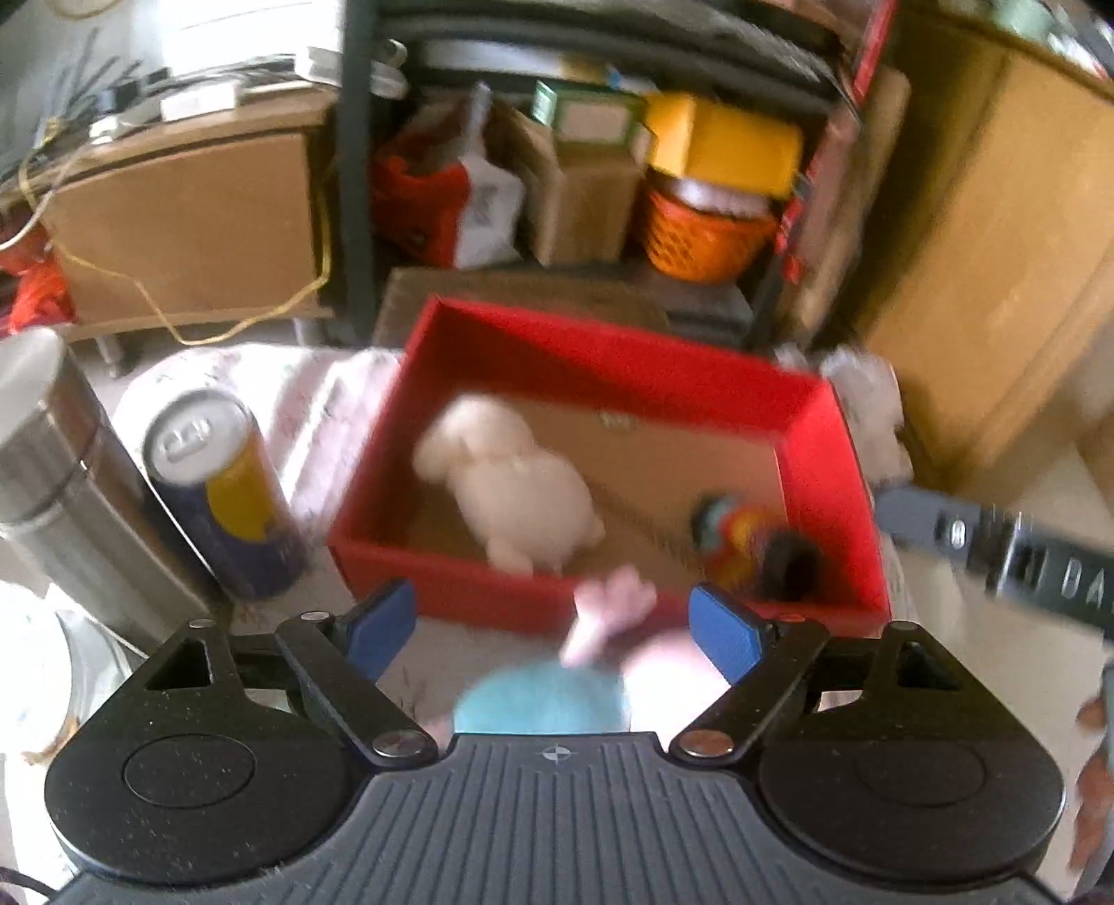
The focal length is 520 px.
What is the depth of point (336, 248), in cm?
55.8
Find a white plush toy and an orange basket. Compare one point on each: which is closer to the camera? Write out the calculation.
White plush toy: pixel (520, 494), depth ≈ 25.1 cm
Orange basket: pixel (694, 246), depth ≈ 70.4 cm
Comparison: 25.1 < 70.4
Closer: white plush toy
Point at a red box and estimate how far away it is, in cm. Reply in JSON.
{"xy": [461, 347], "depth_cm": 33.9}
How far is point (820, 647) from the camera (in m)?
0.083
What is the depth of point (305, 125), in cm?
41.7
